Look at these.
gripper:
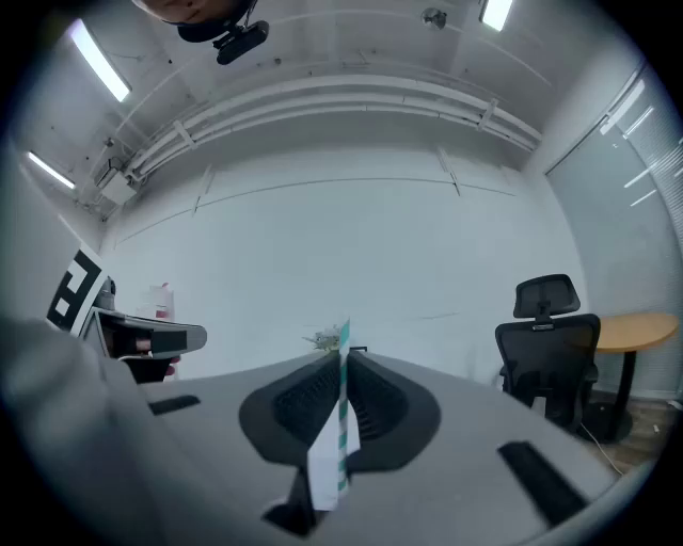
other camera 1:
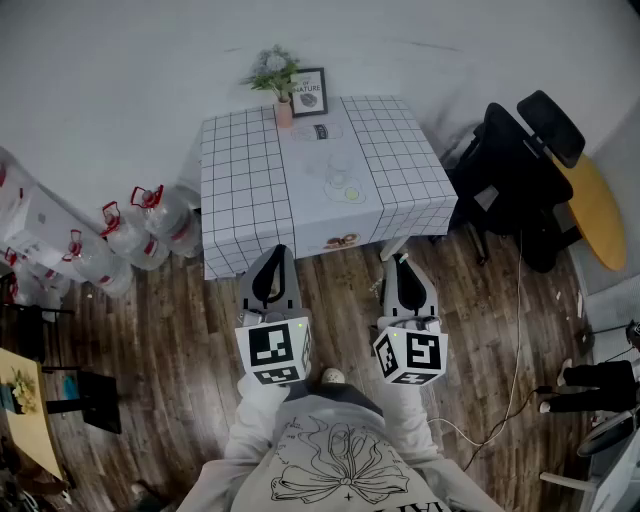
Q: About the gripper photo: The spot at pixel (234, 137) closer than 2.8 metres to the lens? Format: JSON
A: {"value": true}
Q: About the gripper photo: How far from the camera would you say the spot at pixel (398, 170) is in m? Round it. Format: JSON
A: {"value_m": 1.3}
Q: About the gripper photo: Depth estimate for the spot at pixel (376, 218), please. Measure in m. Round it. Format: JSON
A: {"value_m": 1.2}
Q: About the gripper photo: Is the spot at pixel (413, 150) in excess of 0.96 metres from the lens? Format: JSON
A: {"value": true}
